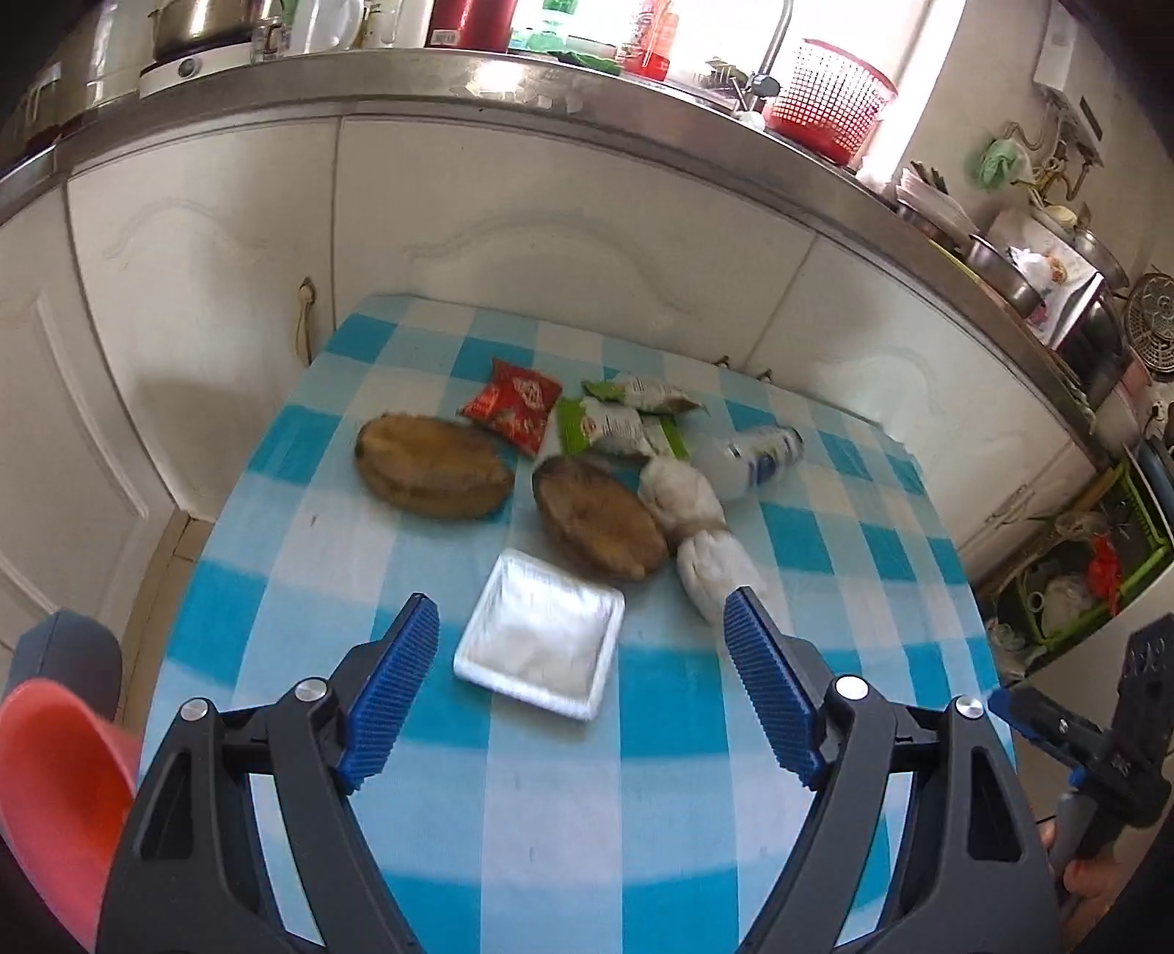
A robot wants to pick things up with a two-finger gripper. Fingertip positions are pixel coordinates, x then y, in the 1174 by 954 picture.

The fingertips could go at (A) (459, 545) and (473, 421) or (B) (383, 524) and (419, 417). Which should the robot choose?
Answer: B

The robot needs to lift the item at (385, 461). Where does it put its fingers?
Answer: [[353, 508], [422, 413]]

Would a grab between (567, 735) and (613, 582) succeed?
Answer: No

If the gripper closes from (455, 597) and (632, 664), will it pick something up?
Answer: Yes

